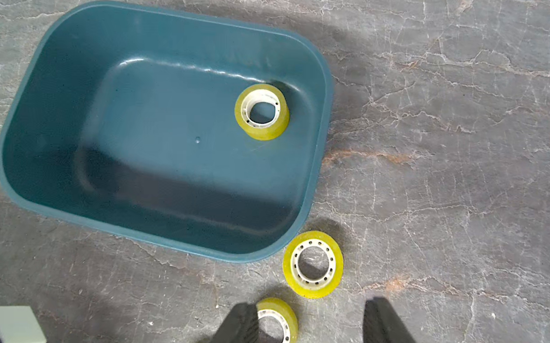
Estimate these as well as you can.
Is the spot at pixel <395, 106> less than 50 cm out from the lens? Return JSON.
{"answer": true}
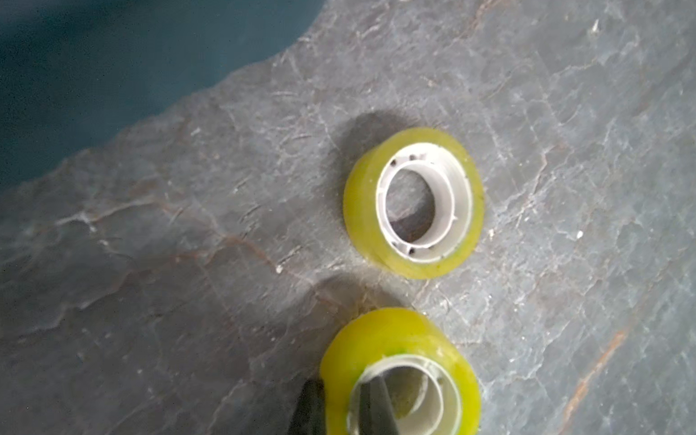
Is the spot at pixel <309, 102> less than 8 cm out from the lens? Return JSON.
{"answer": false}
